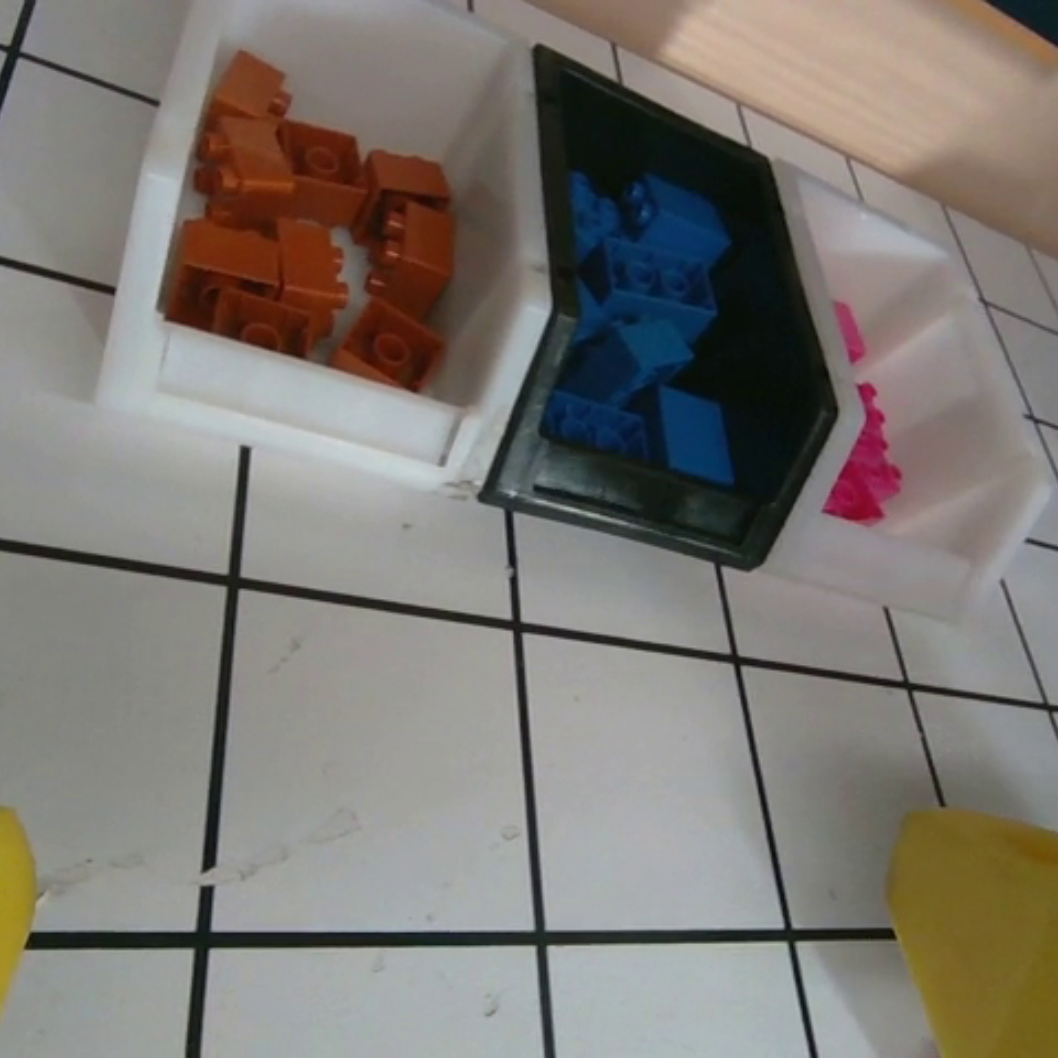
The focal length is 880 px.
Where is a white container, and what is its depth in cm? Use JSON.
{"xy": [417, 78], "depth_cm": 33.6}
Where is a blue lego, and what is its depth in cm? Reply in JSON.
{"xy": [673, 219], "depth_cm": 35.9}
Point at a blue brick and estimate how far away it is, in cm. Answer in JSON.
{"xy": [638, 281], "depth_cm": 36.1}
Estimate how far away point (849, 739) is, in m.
0.35
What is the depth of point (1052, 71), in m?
0.57
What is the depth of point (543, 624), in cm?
31.2
